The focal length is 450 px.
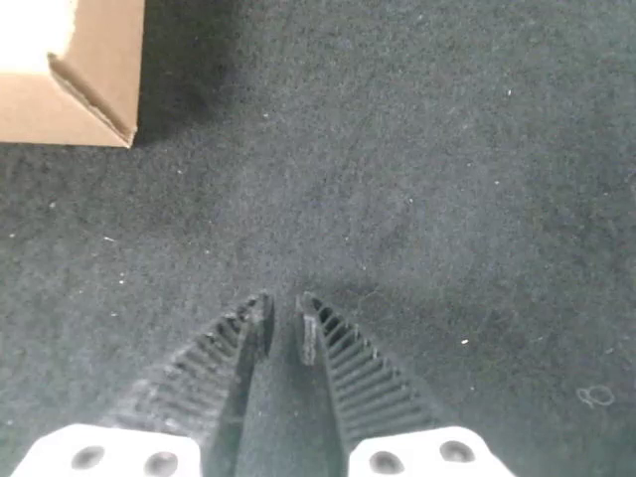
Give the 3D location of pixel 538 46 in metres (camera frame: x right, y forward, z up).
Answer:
(0.076, 0.153, 0.063)

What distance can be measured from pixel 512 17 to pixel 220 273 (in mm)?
129

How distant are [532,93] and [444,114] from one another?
0.030 meters

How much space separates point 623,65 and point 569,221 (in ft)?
0.190

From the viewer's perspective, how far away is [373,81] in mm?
150

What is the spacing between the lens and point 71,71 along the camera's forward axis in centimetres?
9.5

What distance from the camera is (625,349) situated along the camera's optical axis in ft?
0.471

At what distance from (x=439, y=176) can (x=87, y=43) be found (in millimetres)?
102

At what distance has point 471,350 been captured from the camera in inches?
5.33

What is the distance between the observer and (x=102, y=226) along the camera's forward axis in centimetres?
13.3

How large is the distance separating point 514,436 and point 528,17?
13.6 centimetres

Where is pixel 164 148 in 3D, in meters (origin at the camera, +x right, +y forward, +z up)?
(-0.045, 0.139, 0.026)

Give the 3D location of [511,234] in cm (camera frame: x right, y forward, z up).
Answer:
(6.2, 14.0, 0.0)

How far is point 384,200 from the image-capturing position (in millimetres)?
139

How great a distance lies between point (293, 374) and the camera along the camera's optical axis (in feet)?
0.435

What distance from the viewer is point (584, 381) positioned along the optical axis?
13.7 centimetres

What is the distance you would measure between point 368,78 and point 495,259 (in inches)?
2.82

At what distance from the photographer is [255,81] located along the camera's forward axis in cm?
14.9
